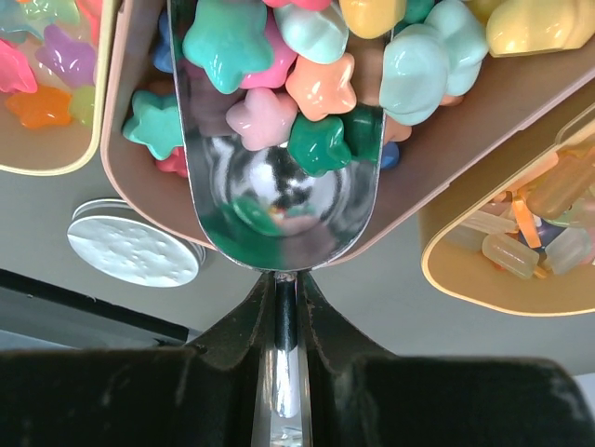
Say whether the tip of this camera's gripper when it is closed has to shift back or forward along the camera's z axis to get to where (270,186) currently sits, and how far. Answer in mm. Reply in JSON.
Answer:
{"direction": "back", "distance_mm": 22}

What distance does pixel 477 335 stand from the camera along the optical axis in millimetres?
311

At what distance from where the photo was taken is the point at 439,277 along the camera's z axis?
0.538 feet

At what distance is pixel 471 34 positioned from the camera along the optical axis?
89 mm

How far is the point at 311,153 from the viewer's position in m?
0.12

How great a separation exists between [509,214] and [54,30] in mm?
187

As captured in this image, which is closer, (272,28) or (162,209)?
(272,28)

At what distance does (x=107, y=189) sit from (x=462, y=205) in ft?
0.59

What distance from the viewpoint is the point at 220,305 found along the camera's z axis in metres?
0.31

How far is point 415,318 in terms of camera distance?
29.5 cm

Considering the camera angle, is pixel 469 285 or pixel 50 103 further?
pixel 469 285

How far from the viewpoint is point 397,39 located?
8.8 centimetres

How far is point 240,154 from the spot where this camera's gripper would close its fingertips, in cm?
5.5

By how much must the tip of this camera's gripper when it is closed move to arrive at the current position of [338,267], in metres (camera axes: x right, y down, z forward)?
(0.031, 0.007, 0.094)

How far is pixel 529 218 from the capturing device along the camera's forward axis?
0.16 meters

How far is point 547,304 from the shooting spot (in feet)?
0.57

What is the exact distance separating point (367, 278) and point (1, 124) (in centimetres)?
21.0

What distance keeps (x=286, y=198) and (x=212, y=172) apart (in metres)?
0.03

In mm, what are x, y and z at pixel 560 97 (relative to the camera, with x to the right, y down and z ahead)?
(62, -30, 85)

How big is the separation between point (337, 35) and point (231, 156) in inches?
1.97

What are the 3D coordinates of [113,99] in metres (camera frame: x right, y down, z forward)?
(-0.051, -0.035, 0.100)

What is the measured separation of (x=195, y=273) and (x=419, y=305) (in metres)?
0.17

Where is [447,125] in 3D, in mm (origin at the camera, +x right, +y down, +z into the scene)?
(49, -33, 119)

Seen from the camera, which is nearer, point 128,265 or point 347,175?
point 347,175

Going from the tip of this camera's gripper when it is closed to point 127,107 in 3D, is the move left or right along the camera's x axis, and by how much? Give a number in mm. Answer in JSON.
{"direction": "left", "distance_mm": 49}

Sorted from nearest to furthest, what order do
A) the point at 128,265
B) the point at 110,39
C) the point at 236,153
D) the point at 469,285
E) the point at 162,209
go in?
the point at 110,39 < the point at 236,153 < the point at 162,209 < the point at 469,285 < the point at 128,265

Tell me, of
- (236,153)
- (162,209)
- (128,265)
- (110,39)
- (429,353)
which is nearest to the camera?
(110,39)
